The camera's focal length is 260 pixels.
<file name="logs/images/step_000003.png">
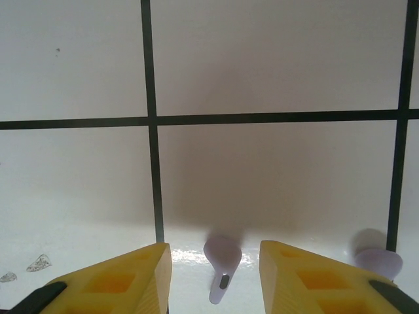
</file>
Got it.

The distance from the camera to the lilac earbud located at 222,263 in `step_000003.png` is 4.4 inches.
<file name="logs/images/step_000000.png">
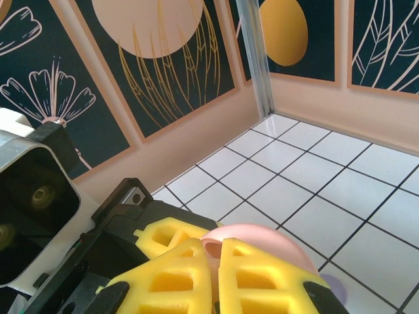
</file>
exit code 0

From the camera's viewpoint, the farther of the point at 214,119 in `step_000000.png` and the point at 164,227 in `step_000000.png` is the point at 214,119 in `step_000000.png`.
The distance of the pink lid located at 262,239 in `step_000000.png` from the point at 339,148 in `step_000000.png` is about 22.7 inches.
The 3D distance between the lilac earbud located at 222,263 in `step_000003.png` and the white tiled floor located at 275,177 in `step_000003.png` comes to 1.7 inches.
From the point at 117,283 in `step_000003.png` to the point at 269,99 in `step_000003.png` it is 3.3 inches.
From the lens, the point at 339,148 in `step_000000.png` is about 23.4 inches away.
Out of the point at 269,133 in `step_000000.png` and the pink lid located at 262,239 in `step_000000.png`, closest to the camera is the pink lid located at 262,239 in `step_000000.png`.
